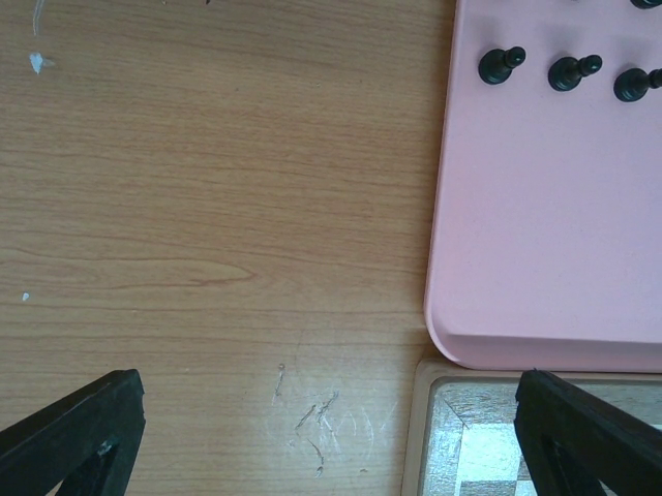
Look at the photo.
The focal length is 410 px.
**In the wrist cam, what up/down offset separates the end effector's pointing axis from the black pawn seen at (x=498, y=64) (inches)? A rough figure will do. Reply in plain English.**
For the arm to point straight at the black pawn seen at (x=498, y=64), its up/down shift in the gripper's own frame is 3 inches up.

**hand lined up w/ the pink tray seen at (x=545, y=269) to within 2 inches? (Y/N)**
N

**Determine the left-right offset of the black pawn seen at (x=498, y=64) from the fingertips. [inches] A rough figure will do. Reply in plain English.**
The left/right displacement of the black pawn seen at (x=498, y=64) relative to the tool tip is 3 inches right.

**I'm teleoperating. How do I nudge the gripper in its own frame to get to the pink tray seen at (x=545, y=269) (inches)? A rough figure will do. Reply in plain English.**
The TCP reaches the pink tray seen at (x=545, y=269) after a tool-frame translation of 5 inches right, 1 inch down and 5 inches forward.

